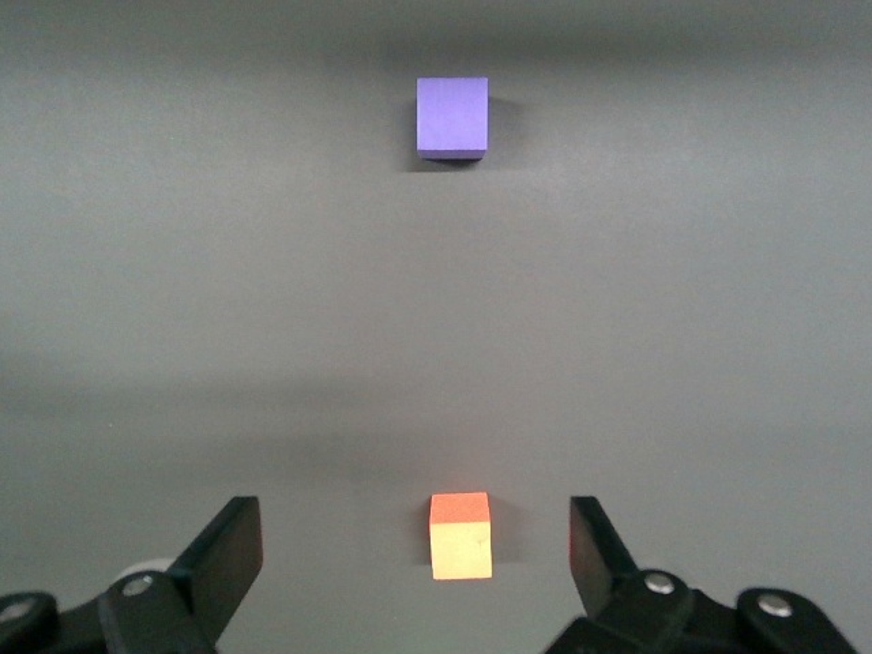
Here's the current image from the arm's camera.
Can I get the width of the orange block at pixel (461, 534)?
6.1 cm
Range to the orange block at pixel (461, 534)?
52.1 cm
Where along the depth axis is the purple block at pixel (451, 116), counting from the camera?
45.7 cm
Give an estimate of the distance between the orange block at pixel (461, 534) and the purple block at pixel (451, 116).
39.4 cm
